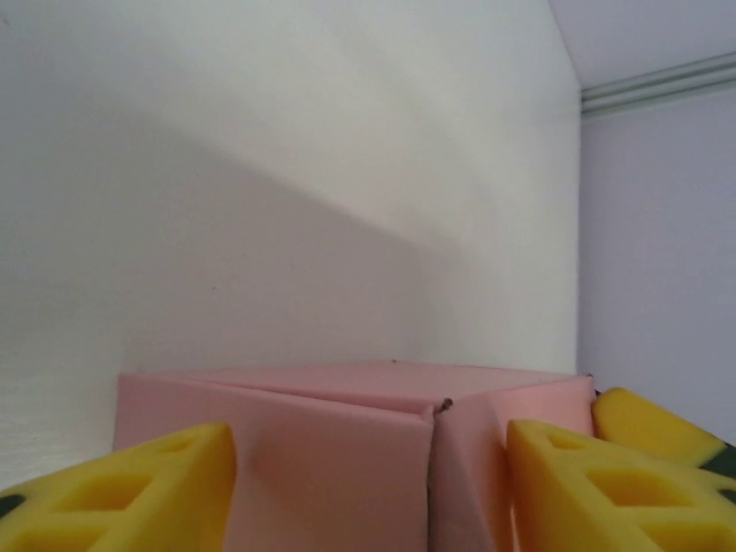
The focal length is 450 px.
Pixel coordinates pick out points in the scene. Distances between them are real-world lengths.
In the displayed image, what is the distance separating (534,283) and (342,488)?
42.9cm

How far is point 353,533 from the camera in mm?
78

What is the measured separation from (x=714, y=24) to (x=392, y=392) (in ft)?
2.335

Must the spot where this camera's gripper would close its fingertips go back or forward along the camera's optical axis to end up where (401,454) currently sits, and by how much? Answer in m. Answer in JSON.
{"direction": "back", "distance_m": 0.019}

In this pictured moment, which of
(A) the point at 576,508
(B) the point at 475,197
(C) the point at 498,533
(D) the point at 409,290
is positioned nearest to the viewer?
(A) the point at 576,508

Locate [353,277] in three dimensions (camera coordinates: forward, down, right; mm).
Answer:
(220, 1, -5)

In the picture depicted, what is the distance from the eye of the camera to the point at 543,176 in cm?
50.5

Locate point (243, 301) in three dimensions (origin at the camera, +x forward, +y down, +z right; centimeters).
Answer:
(16.6, 0.9, -4.4)

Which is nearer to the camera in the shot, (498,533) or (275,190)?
(498,533)

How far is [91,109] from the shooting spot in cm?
12.4

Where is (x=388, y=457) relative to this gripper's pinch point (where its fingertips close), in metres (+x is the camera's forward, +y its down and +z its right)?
(-0.017, -0.004, 0.002)

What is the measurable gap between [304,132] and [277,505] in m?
0.150

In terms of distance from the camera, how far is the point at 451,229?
310mm

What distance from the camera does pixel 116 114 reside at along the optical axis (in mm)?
130

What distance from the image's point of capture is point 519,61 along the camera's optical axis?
442 millimetres

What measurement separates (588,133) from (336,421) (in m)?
0.758

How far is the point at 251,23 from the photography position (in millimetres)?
171

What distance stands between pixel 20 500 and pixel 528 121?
495mm

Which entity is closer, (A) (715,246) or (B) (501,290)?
(B) (501,290)

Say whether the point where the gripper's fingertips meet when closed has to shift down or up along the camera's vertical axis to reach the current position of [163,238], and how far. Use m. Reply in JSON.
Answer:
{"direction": "up", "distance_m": 0.046}

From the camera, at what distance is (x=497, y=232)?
1.252 feet

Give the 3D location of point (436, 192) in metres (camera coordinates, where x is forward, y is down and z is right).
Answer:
(0.293, -0.054, 0.047)

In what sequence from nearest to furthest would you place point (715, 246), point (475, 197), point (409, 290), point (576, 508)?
1. point (576, 508)
2. point (409, 290)
3. point (475, 197)
4. point (715, 246)

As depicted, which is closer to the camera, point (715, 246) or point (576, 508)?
point (576, 508)

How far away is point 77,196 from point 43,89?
28 millimetres

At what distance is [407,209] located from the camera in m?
0.262

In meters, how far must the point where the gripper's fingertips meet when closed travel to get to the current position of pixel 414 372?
0.067
